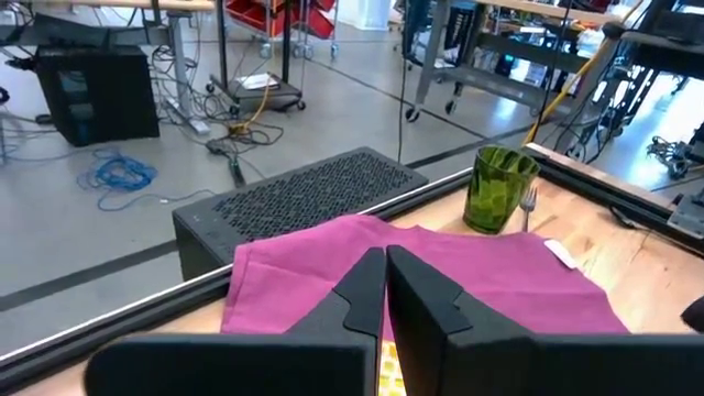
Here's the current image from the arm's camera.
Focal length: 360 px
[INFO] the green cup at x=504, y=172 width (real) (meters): 0.077
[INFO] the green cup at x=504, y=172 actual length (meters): 0.135
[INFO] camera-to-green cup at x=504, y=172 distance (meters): 0.503
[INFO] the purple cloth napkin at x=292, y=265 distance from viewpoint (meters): 0.420
